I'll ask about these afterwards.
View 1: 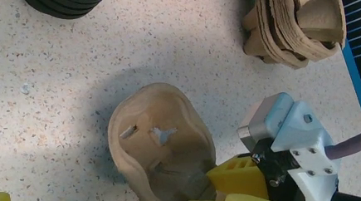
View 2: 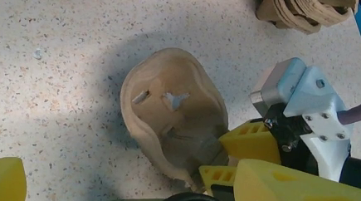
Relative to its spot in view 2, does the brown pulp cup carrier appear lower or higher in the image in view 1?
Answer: lower
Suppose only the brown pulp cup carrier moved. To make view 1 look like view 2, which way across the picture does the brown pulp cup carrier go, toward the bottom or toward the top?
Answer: toward the top
